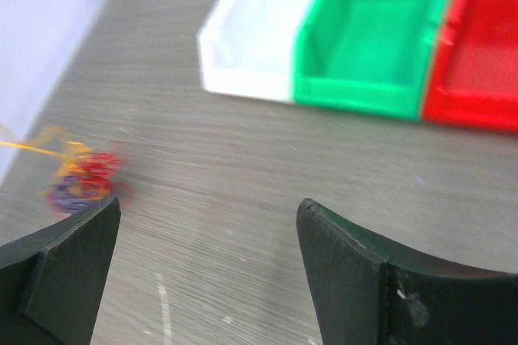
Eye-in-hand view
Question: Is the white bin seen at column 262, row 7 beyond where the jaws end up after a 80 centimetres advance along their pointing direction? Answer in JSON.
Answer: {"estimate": false}

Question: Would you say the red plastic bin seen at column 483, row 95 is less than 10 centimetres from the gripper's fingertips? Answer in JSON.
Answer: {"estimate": false}

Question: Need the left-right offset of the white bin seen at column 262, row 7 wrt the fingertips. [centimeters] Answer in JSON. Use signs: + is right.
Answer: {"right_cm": 7.5}

